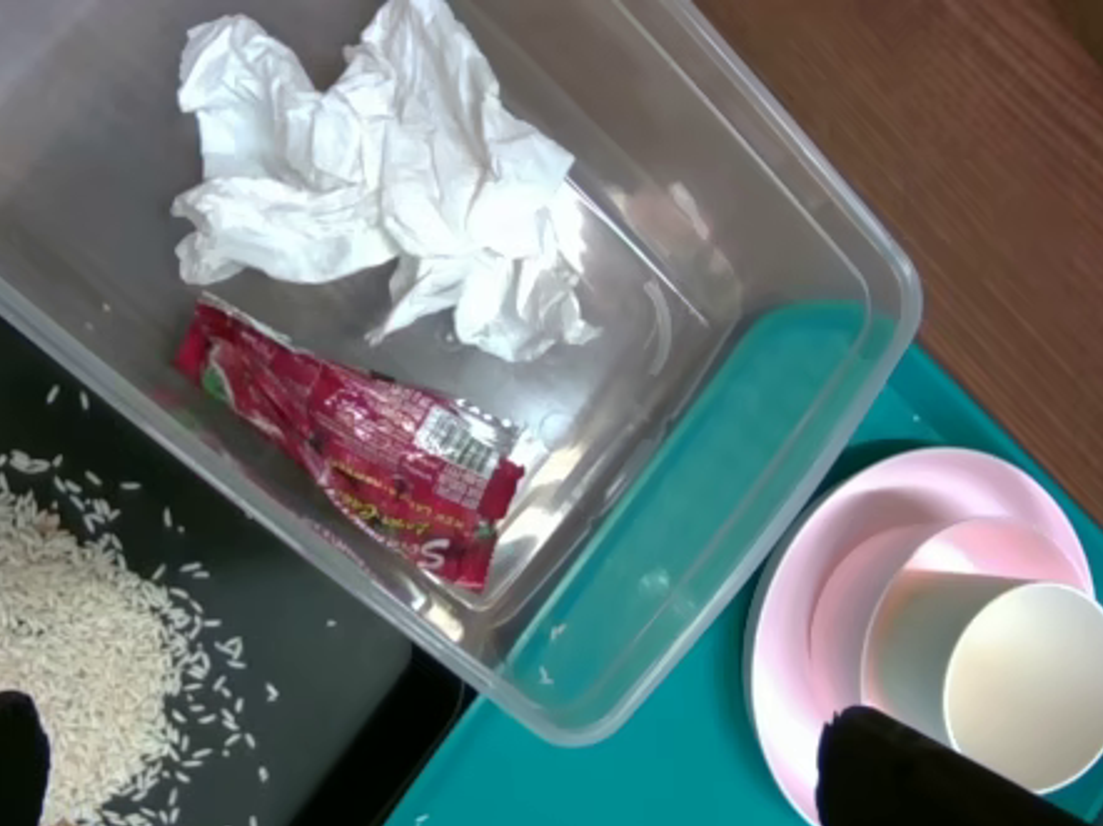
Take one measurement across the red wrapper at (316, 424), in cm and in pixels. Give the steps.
Real size: about 13.1 cm
Edge pixels: (179, 355), (502, 517)
Size in pixels = sqrt((502 - 179)^2 + (517 - 355)^2) = 361 px
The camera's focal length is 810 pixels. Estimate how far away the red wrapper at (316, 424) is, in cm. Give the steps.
Depth = focal length * real size / size in pixels = 810 * 13.1 / 361 = 29.4 cm
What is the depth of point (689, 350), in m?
0.341
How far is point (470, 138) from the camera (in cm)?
26.4
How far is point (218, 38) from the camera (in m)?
0.271
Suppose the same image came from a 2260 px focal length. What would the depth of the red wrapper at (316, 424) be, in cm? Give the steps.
Depth = focal length * real size / size in pixels = 2260 * 13.1 / 361 = 82.0 cm
